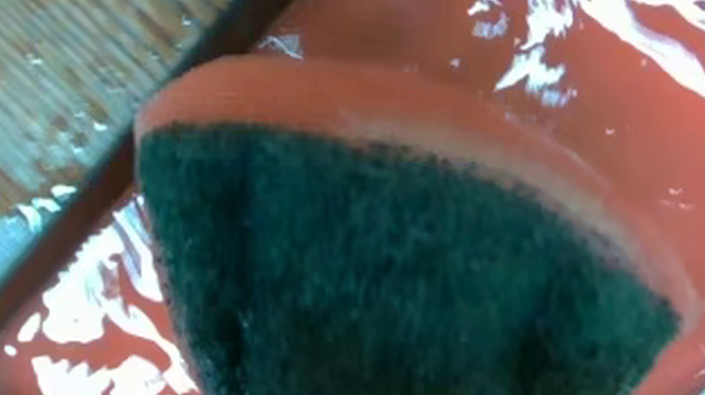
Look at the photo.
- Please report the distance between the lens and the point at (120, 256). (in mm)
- 220 mm.
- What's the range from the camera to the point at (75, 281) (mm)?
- 223 mm.
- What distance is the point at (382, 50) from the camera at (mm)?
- 196 mm.
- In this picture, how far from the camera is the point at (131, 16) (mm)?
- 202 mm.
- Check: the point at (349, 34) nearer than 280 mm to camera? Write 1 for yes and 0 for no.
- 1
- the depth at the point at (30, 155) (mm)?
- 217 mm.
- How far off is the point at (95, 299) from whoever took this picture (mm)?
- 225 mm.
